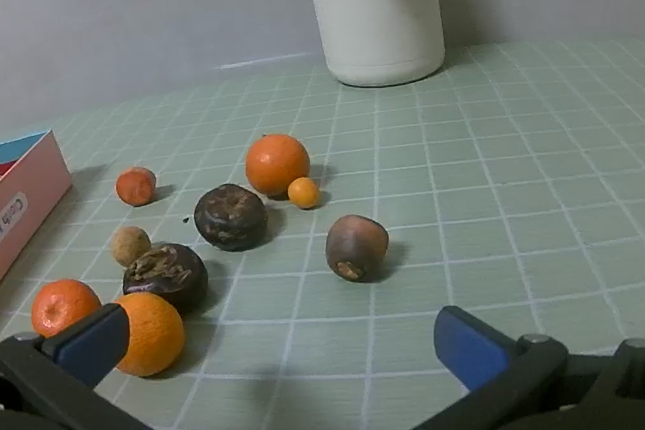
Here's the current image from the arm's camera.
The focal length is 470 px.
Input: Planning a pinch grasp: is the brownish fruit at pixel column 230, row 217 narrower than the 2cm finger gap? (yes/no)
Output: No
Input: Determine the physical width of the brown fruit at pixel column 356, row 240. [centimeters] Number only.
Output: 2.9
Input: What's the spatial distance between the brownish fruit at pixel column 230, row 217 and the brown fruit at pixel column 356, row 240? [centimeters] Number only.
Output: 8.3
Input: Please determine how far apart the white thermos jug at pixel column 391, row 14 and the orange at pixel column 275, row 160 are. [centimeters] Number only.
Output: 21.8
